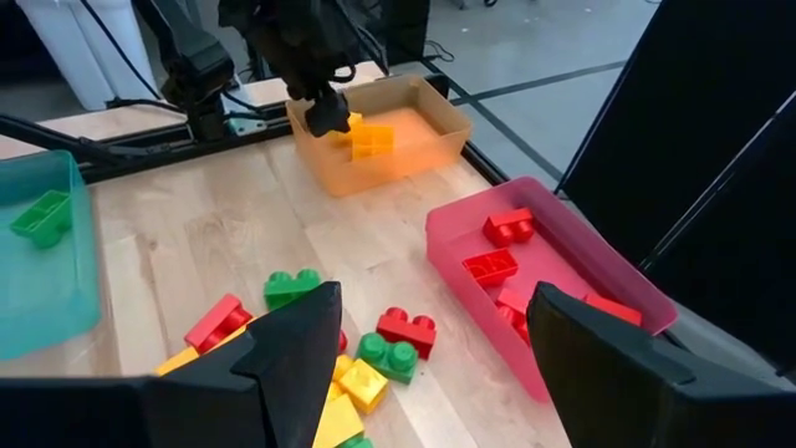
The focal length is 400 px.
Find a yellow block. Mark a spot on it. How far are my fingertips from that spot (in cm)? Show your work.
Where the fingertips would meet: pixel (439, 295), depth ≈ 10.9 cm
Yellow block: pixel (363, 381), depth ≈ 39.1 cm
Forward = object depth - fingertip depth = 39.1 - 10.9 = 28.2 cm
Right of the fingertips ≈ -4.6 cm
Down from the fingertips ≈ 13.2 cm
Distance = sqrt(forward^2 + right^2 + down^2) = sqrt(28.2^2 + (-4.6)^2 + 13.2^2) = 31.5 cm
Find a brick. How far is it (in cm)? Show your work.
Location: (396, 330)
Opposite edges: (382, 316), (433, 341)
Apparent span = sqrt((433 - 382)^2 + (341 - 316)^2) = 57 px
Actual span ≈ 6.1 cm
Depth = focal length * actual span / apparent span = 400 * 6.1 / 57 = 42.8 cm
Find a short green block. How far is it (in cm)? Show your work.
Location: (42, 223)
Opposite edges: (33, 205), (61, 237)
Apparent span = sqrt((61 - 33)^2 + (237 - 205)^2) = 43 px
Actual span ≈ 5.1 cm
Depth = focal length * actual span / apparent span = 400 * 5.1 / 43 = 47.4 cm
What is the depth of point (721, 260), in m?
1.339
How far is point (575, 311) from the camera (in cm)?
8.5
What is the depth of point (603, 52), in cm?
304.4
